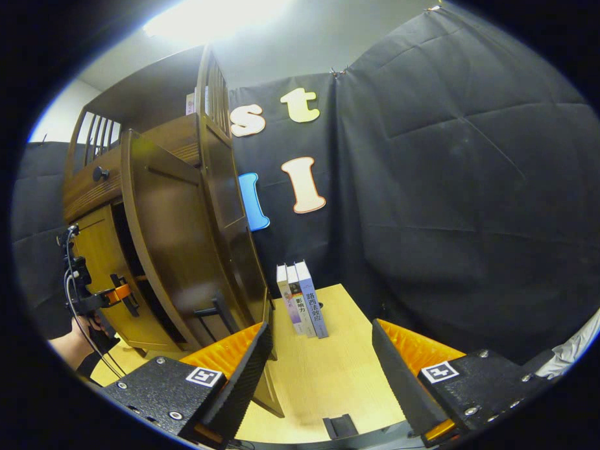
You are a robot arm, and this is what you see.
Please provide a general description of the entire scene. A dark brown wooden cabinet stands on the left, beside a small group of books on a pale wooden surface. Black fabric hangs behind them, with several colourful letter shapes attached to it. Two black and orange gripper jaws extend into the view from the bottom of the image.
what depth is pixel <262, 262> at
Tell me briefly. Somewhere near 97.8 cm.
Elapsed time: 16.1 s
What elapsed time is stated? 16.1 s
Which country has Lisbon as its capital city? Lisbon is the capital city of Portugal.
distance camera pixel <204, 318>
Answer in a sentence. I'd say 18.0 cm.
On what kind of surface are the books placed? The books are placed on a light-coloured wooden tabletop.
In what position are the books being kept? Standing upright
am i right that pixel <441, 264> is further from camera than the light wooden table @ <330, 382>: yep
